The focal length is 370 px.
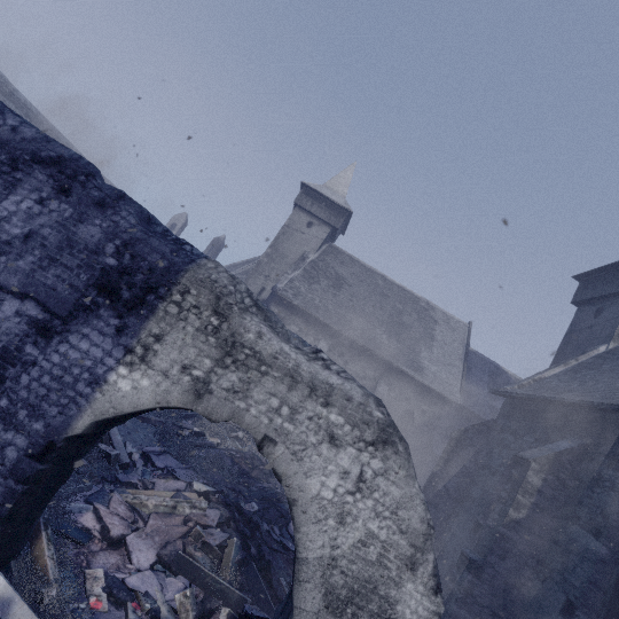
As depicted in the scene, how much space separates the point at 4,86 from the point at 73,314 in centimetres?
2592

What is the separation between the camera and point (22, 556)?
4.65 metres

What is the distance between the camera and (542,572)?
8755mm

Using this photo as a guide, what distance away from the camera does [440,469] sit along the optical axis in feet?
46.4

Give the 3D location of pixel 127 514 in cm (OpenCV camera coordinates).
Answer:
(-315, 356, 671)

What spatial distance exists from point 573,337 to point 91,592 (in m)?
19.2

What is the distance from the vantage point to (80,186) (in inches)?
181

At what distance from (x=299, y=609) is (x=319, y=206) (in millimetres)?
25244

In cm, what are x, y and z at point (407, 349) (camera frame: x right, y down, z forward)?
(637, 254, 2344)

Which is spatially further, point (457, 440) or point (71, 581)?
point (457, 440)

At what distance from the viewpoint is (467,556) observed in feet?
30.1

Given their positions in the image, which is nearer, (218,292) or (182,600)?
(218,292)

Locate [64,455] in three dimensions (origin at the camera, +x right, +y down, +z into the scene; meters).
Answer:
(-2.64, 1.58, 4.18)

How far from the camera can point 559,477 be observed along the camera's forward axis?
30.5ft

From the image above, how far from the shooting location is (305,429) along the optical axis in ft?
12.6

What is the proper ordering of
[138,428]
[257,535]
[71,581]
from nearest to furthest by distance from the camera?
[71,581], [257,535], [138,428]

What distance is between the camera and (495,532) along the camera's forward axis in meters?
9.15

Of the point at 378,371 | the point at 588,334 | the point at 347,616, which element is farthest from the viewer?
the point at 378,371

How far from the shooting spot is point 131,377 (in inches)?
161

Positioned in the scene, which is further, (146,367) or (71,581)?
(71,581)

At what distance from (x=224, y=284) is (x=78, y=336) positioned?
1.65 m

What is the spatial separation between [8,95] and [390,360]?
88.4 ft

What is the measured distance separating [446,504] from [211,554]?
10.1 metres
